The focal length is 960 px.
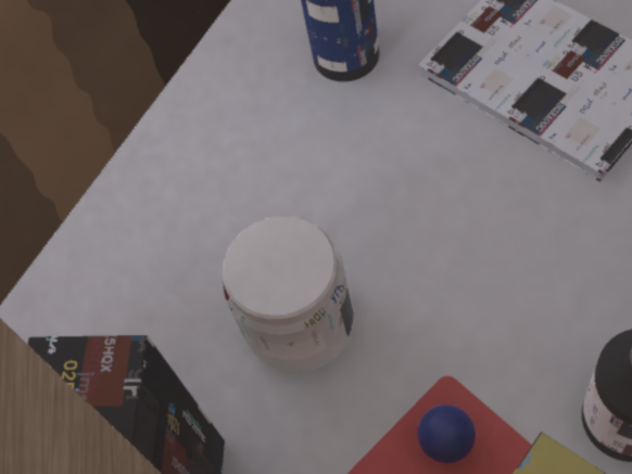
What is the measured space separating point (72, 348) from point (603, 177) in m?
0.44

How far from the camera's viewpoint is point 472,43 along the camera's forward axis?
827mm

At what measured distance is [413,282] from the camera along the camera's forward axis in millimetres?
741

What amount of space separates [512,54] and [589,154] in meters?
0.12

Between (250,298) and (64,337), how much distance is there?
0.15 metres

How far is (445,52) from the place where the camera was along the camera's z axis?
2.712 feet

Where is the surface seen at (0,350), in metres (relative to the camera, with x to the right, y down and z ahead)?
(-0.101, 0.036, 0.307)

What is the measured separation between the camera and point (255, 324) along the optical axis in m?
0.65

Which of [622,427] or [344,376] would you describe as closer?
[622,427]

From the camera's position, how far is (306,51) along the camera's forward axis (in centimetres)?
86.3

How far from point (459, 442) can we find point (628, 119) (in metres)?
0.31

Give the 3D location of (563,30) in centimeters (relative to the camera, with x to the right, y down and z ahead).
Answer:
(21.1, -17.6, 82.1)

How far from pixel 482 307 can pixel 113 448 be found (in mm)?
382

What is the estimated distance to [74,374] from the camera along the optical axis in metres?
0.52

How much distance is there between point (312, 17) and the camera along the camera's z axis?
0.78 meters

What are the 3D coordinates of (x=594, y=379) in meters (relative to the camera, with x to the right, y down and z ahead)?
(0.176, 0.090, 0.610)

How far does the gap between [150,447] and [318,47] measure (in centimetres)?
40.7

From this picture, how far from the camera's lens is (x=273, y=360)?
70.0 cm

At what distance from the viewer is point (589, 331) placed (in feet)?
2.31
